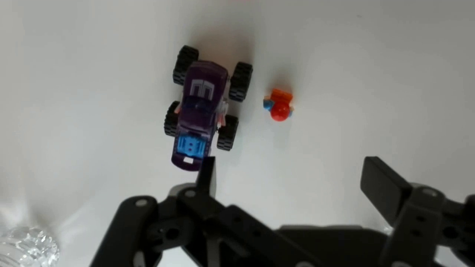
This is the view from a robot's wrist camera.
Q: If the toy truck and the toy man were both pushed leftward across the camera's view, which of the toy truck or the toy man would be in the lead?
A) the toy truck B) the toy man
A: A
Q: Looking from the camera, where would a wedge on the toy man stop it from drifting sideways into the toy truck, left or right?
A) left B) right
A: A
